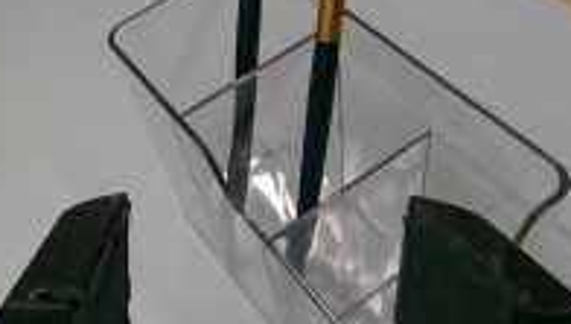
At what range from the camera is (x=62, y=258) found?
77mm

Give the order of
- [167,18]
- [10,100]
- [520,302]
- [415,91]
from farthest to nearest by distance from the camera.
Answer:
1. [10,100]
2. [167,18]
3. [415,91]
4. [520,302]

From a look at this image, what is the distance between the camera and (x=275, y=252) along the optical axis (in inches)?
6.44

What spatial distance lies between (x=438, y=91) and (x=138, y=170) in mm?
165

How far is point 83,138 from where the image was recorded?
314mm

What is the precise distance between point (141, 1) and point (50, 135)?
0.106 m

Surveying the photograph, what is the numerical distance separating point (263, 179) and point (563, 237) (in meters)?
0.121

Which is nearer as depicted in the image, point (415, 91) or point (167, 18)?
point (415, 91)

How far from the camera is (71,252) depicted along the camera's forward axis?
79 millimetres

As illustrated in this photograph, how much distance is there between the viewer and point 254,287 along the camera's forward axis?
219 millimetres

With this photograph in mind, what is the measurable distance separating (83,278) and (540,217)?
11.2 cm

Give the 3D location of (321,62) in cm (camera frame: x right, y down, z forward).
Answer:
(1.0, -3.0, 19.7)

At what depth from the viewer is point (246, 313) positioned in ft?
0.812

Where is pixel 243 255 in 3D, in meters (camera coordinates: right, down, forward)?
(-0.014, 0.031, 0.208)

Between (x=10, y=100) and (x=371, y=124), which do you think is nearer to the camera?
(x=371, y=124)

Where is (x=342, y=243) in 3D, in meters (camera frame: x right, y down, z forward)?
(0.017, 0.025, 0.196)

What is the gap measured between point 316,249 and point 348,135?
5.7 centimetres

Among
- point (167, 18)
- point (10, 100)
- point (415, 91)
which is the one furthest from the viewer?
point (10, 100)

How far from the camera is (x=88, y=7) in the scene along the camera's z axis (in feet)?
1.240

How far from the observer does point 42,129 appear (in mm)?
321

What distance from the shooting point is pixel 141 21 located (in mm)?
204
